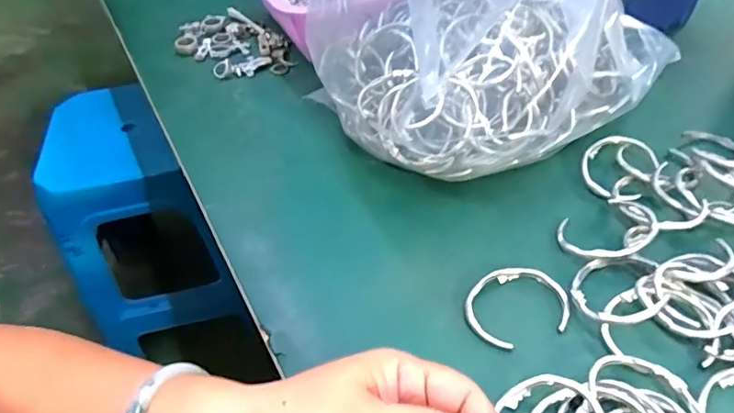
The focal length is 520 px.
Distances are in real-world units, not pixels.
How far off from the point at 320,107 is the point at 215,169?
0.117 m

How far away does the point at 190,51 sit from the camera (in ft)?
1.925

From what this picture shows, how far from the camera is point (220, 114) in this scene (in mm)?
510

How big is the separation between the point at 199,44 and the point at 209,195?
24.0 centimetres

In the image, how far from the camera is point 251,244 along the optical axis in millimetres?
403

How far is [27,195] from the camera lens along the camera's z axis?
1471 millimetres

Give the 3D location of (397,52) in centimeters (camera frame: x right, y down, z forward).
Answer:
(2.6, -13.1, 44.0)

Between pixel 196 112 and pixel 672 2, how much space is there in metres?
0.516

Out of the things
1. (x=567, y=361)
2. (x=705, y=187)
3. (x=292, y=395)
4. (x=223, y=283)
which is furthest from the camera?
(x=223, y=283)

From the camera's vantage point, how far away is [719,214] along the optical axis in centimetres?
36.9

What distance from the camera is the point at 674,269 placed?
0.340 m

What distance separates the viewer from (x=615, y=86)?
17.80 inches

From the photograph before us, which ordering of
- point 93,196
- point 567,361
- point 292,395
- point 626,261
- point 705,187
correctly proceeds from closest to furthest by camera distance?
1. point 292,395
2. point 567,361
3. point 626,261
4. point 705,187
5. point 93,196

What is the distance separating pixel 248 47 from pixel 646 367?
1.632ft

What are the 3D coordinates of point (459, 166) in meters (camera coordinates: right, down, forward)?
(0.072, -0.031, 0.401)

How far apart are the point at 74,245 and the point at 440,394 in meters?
0.841

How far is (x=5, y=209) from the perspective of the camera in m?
1.463

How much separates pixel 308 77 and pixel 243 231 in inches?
7.86

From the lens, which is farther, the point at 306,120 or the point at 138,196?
the point at 138,196

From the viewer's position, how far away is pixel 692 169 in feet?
1.358

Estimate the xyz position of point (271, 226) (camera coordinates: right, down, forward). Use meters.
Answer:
(-0.077, 0.016, 0.418)

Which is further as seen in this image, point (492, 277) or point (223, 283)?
point (223, 283)

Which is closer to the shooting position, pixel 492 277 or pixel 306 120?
pixel 492 277
